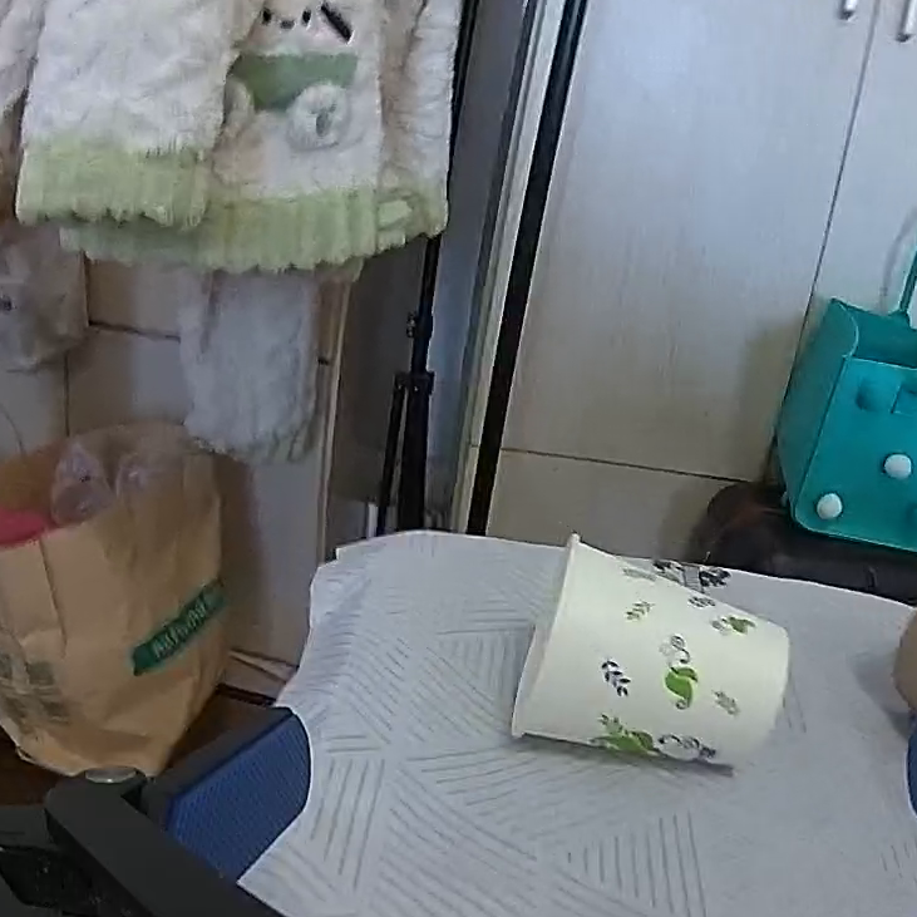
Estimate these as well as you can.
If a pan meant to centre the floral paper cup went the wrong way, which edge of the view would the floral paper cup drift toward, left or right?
Right
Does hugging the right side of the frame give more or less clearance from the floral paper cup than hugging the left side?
Less
